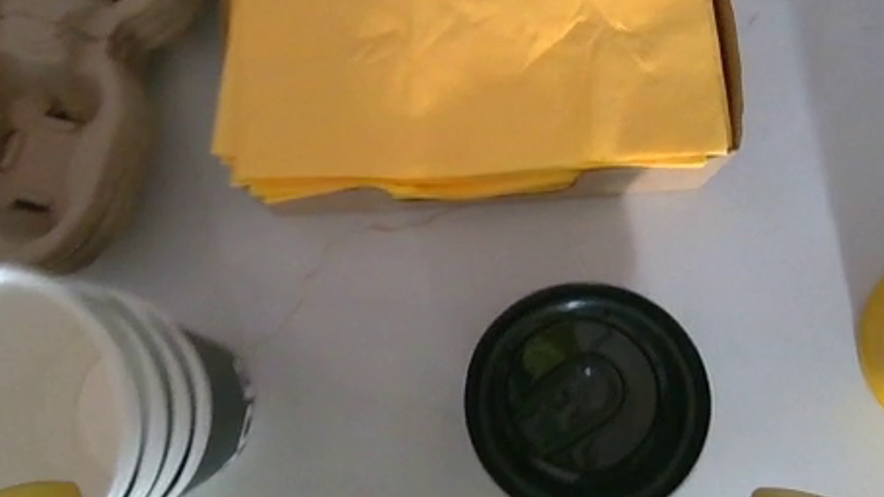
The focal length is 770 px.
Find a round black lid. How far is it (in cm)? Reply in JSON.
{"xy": [589, 396], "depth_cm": 29.8}
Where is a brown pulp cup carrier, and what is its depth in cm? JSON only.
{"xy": [16, 133], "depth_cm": 36.2}
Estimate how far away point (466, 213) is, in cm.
36.4
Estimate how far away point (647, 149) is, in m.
0.303
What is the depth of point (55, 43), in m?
0.327
